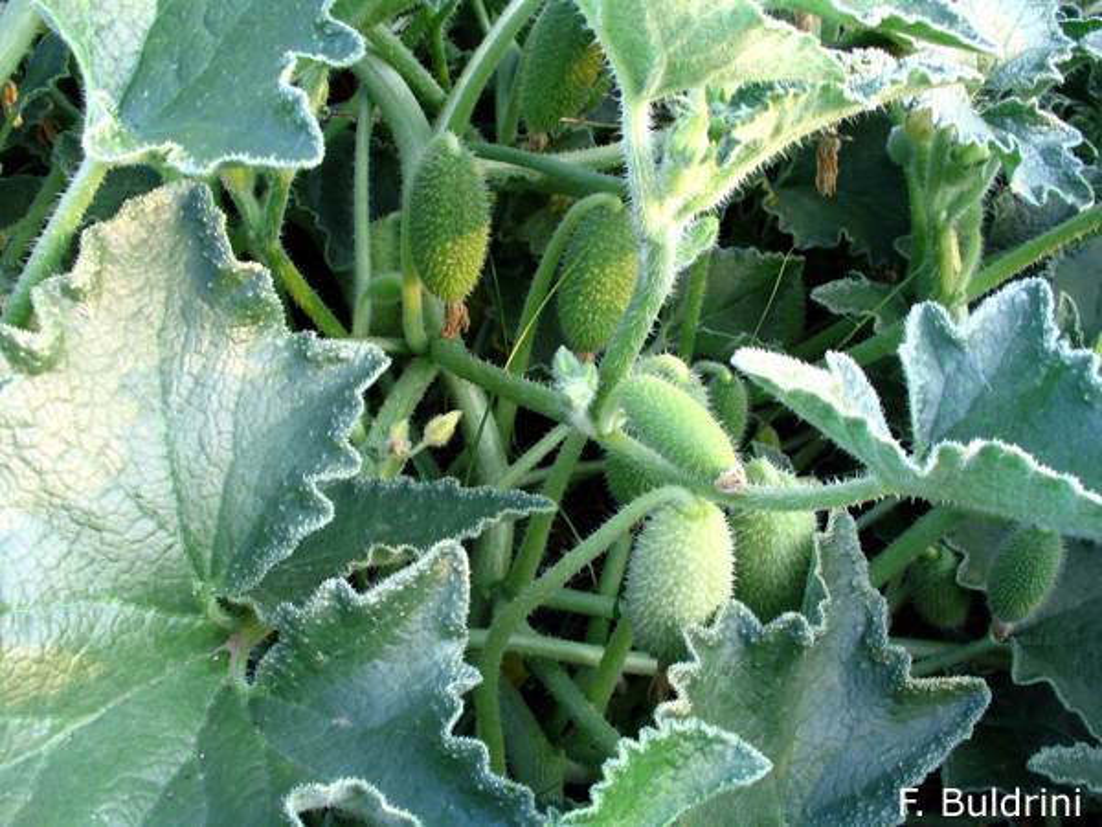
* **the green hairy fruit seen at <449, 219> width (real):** 1.9 centimeters
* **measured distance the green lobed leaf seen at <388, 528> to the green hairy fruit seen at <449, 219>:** 8.3 centimeters
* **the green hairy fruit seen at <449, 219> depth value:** 40.0 centimeters
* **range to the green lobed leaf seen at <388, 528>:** 36.3 centimeters
